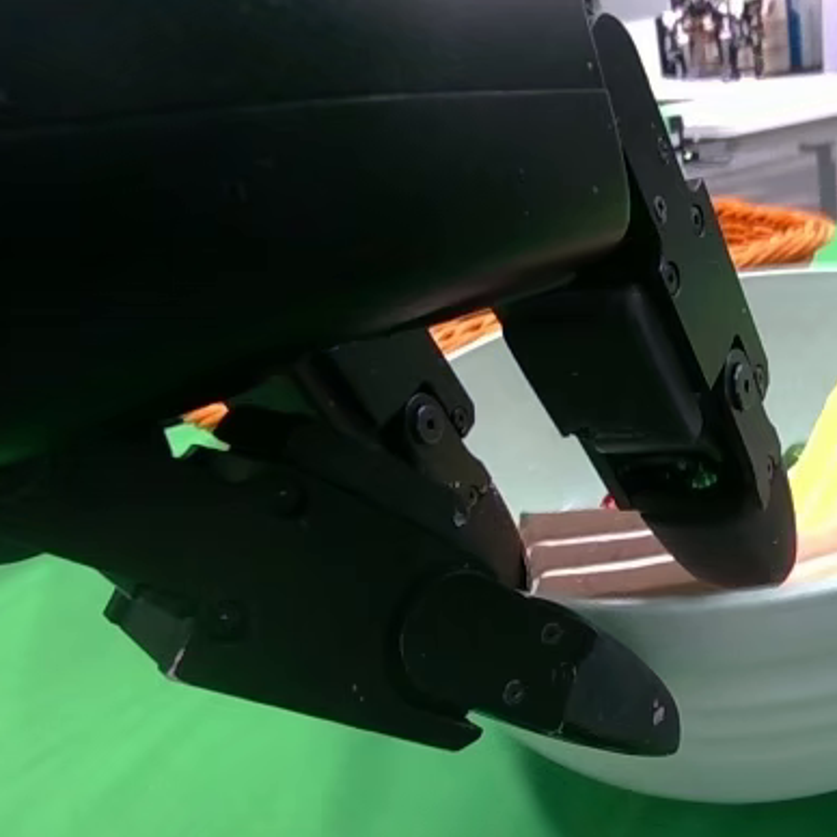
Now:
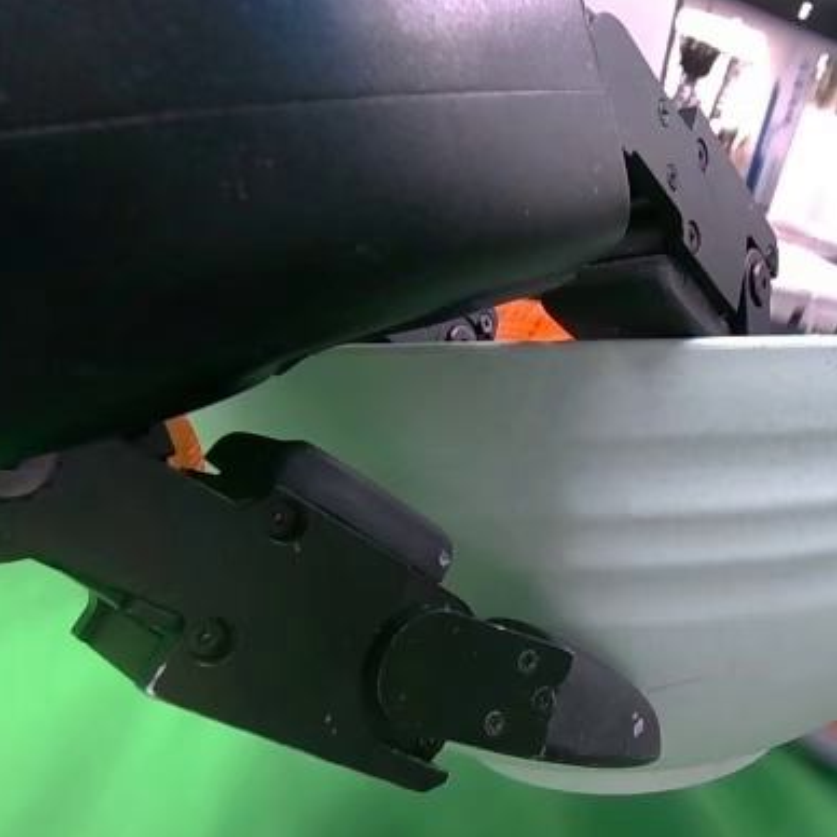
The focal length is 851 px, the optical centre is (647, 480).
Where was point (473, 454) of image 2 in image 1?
hidden
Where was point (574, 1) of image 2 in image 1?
moved
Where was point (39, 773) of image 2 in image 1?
[343, 778]
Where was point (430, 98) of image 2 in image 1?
moved
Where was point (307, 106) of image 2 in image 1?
on the gripper
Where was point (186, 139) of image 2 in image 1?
on the gripper
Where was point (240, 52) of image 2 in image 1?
on the gripper
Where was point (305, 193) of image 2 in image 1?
on the gripper
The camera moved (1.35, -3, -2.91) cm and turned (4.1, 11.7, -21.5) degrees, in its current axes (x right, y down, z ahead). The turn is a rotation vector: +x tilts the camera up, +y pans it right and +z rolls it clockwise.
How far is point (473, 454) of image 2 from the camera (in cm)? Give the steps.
Match in image 1: hidden, so can't triangulate
Depth: about 13.4 cm
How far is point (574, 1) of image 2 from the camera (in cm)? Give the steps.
Match in image 1: it moved, so can't triangulate
Depth: about 9.6 cm
